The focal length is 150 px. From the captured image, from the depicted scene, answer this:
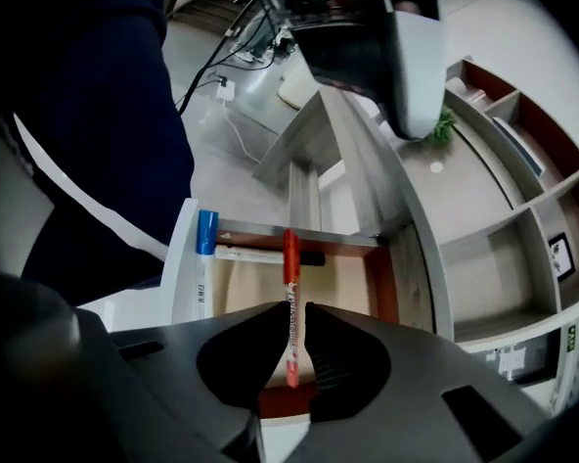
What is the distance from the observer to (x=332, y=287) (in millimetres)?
196

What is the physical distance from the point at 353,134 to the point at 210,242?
0.298 meters

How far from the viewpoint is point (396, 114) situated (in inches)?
2.64

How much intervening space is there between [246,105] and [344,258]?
5.066ft

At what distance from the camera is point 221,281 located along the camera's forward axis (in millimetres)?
159

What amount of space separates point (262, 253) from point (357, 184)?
0.175 meters

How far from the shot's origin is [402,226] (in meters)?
0.139

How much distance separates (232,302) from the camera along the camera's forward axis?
154 millimetres

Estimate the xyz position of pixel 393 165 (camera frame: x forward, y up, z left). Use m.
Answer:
(0.126, 0.069, -0.108)

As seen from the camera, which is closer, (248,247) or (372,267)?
(248,247)

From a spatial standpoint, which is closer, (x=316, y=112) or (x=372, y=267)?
(x=372, y=267)

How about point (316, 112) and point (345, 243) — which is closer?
point (345, 243)

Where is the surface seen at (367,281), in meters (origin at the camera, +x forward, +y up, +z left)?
(0.212, -0.081, -0.123)

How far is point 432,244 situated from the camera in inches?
3.36

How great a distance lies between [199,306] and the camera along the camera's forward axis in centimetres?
12.3

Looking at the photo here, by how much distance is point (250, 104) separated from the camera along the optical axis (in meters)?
1.082

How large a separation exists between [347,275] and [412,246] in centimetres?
10.7
